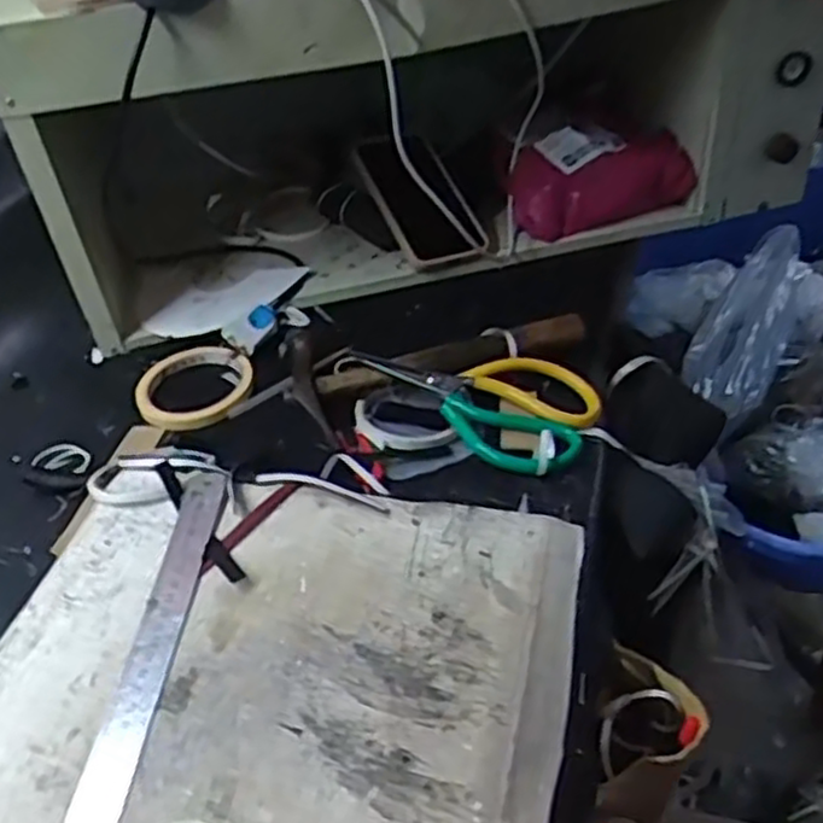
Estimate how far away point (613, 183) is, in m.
0.773
